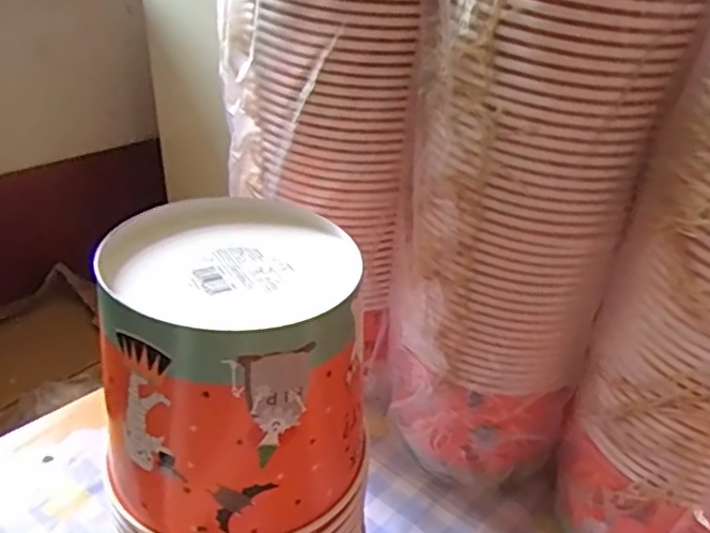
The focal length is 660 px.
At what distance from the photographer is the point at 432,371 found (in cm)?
51.6

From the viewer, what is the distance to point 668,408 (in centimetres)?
39.6

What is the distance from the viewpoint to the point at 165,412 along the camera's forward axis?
320 mm

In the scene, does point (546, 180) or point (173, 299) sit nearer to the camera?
point (173, 299)

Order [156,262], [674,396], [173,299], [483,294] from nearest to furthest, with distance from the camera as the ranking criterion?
1. [173,299]
2. [156,262]
3. [674,396]
4. [483,294]

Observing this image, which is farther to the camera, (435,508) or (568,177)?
(435,508)

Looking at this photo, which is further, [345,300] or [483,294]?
[483,294]

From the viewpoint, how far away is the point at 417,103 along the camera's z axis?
46.8 centimetres

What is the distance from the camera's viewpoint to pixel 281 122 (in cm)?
51.2

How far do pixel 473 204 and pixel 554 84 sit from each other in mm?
90

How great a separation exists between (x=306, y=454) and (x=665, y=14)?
11.78 inches

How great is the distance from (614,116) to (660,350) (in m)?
0.143

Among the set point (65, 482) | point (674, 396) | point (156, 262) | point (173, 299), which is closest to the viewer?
point (173, 299)

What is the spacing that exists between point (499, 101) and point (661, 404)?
0.213 meters

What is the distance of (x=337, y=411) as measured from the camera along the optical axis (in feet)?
1.152

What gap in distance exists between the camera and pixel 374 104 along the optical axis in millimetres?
495

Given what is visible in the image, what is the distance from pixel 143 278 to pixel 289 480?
0.416 feet

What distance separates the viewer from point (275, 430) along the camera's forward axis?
325mm

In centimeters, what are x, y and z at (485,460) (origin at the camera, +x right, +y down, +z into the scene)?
(11.2, 16.6, 54.3)

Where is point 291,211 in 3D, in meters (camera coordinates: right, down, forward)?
(-0.036, -0.031, 0.402)

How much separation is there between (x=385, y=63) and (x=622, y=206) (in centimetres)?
19.1

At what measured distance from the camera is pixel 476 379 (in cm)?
49.9

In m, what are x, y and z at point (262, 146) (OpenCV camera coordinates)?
(-0.072, -0.094, 0.553)
